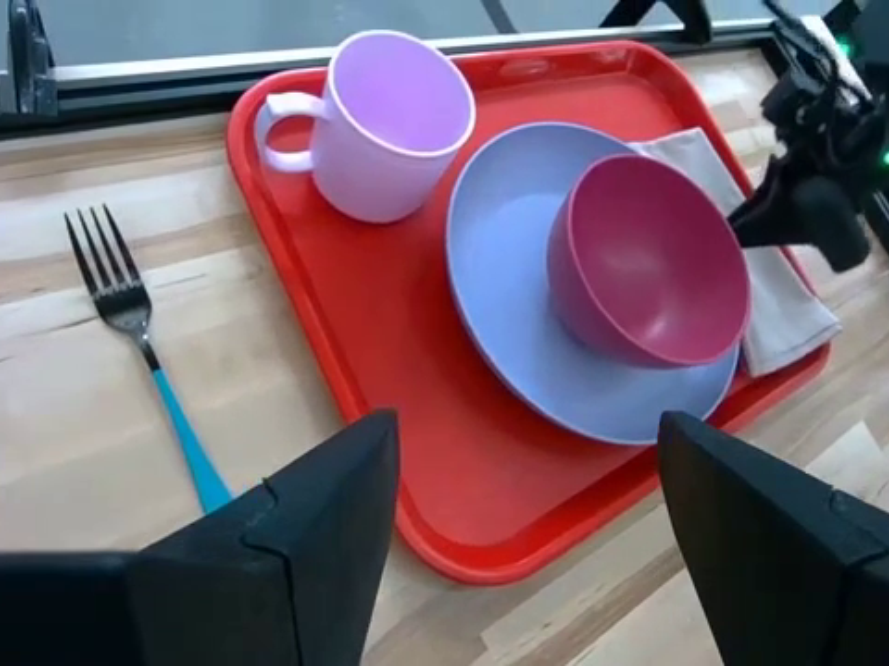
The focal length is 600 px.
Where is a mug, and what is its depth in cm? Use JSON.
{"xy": [391, 111], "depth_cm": 38.9}
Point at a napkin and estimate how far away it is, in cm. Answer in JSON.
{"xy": [795, 324], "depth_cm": 52.5}
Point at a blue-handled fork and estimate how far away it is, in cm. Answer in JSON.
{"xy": [115, 287], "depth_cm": 32.3}
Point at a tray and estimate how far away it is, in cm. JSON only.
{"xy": [513, 487], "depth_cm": 38.6}
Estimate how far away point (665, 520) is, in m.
0.428
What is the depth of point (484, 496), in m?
0.376
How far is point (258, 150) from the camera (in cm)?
35.5
